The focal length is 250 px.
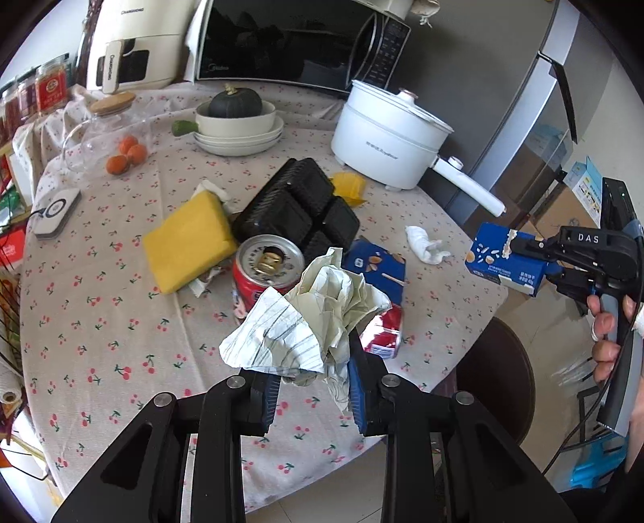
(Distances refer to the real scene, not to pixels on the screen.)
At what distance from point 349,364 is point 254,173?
14.61 inches

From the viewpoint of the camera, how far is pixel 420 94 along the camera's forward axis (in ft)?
1.88

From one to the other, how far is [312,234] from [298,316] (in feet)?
0.52

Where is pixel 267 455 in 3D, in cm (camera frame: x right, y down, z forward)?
(-3.9, 15.0, 15.9)

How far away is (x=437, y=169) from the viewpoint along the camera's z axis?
463mm

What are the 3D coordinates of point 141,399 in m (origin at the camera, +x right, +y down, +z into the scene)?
(-0.148, 0.110, 0.152)

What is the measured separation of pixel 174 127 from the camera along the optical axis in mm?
321

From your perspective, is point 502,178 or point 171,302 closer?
point 171,302

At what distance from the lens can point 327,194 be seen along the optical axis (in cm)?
25.0

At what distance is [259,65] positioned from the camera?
364mm

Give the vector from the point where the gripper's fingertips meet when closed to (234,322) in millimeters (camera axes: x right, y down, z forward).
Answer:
(-78, 14, 97)

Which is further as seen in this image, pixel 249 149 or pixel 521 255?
pixel 249 149

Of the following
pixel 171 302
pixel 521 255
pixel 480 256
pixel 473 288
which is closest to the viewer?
pixel 521 255

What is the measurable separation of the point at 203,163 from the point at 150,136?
13.1 centimetres

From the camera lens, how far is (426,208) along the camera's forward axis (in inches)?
19.20

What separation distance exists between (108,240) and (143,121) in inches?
9.97

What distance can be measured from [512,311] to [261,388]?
129.2cm

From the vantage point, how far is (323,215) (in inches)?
9.83

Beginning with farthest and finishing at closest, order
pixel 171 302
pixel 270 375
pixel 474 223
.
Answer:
pixel 474 223, pixel 171 302, pixel 270 375

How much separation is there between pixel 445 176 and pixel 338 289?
502 mm

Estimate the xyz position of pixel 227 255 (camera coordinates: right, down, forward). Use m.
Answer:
(-0.074, -0.014, 0.201)

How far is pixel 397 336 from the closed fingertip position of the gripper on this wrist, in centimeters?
10.1

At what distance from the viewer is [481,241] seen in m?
0.19

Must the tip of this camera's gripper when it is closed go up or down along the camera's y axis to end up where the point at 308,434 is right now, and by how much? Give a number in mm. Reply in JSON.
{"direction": "down", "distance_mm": 105}

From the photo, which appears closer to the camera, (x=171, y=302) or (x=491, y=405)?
(x=171, y=302)

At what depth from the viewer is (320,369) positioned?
8.7cm

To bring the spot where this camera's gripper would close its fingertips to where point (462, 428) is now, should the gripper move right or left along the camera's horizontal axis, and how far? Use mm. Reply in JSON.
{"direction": "right", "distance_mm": 42}
